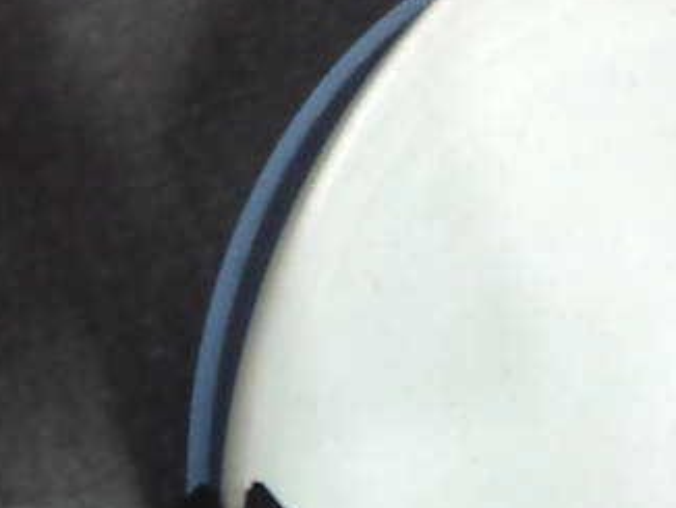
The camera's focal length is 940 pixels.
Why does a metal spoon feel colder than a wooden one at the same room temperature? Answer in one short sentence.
Metal conducts heat away from your hand faster than wood does.

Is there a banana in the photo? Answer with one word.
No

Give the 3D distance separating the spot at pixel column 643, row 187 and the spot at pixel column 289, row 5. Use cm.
~7.3 centimetres

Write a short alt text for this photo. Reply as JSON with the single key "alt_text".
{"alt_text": "Close-up of a round white object with a blue rim along its edge, against a dark surface"}

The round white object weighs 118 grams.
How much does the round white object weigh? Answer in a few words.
118 grams

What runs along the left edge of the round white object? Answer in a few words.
a curved blue rim

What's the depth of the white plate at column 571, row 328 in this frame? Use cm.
The camera is 15.9 centimetres from the white plate at column 571, row 328.

